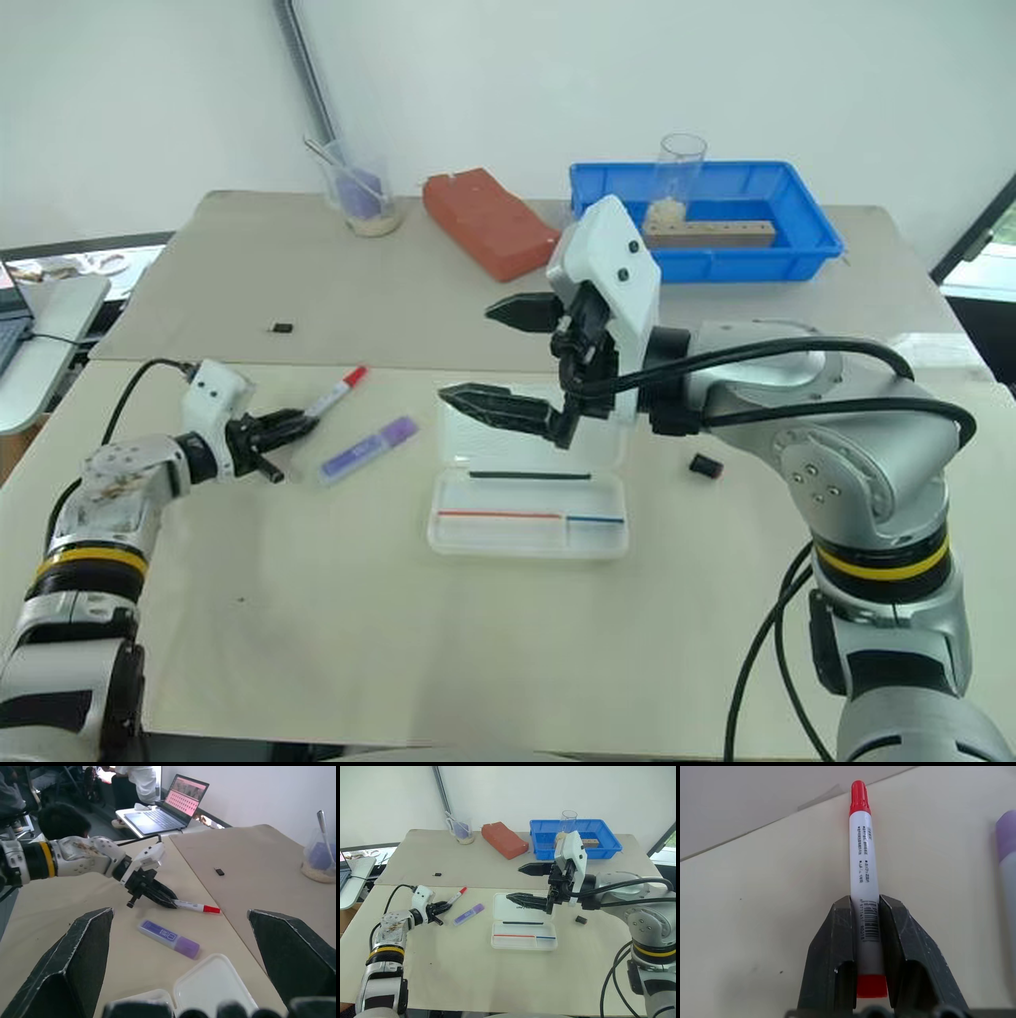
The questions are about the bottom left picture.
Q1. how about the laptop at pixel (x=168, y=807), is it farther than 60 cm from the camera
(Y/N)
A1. Y.

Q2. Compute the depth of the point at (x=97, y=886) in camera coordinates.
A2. 44.7 cm.

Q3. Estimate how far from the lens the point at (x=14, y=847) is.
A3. 29.4 cm.

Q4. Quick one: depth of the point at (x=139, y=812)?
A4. 117.8 cm.

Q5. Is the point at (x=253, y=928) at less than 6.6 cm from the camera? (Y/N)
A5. N.

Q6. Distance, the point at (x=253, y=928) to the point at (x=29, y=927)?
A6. 38.1 cm.

